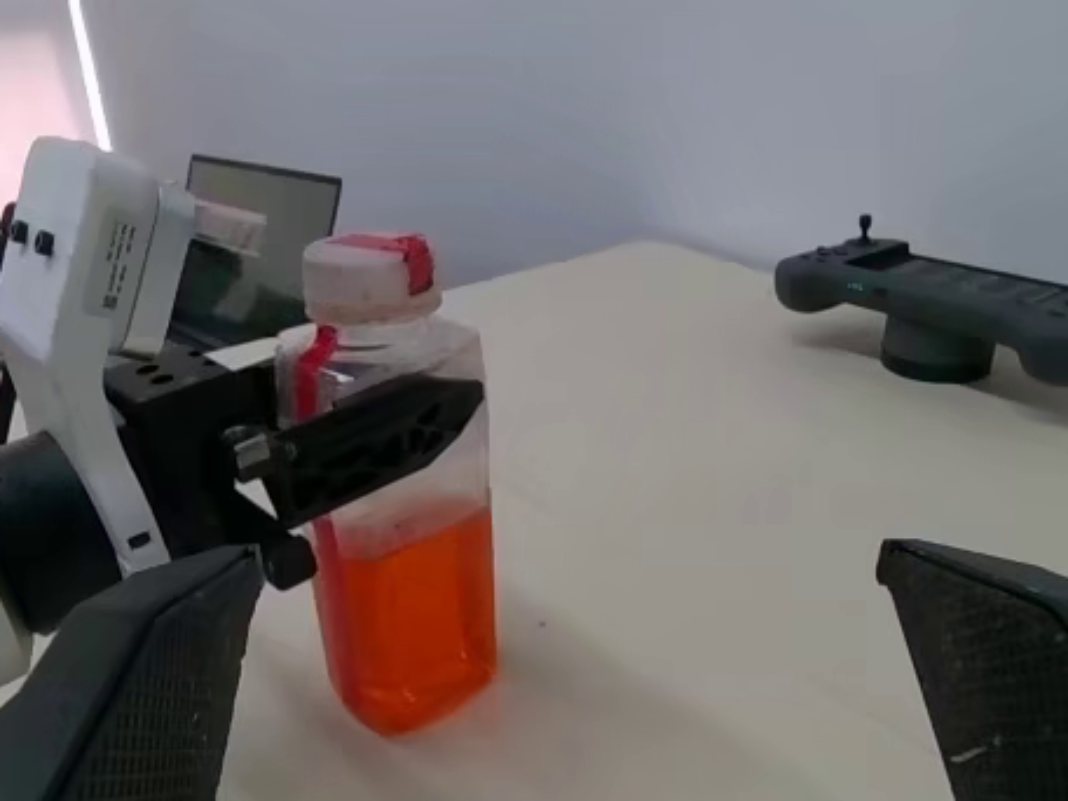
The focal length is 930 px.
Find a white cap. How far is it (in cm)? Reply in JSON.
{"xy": [364, 277], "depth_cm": 26.3}
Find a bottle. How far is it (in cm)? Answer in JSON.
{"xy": [406, 603], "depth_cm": 30.1}
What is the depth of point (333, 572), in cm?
29.2
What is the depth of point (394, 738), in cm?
31.1
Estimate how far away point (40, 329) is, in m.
0.207
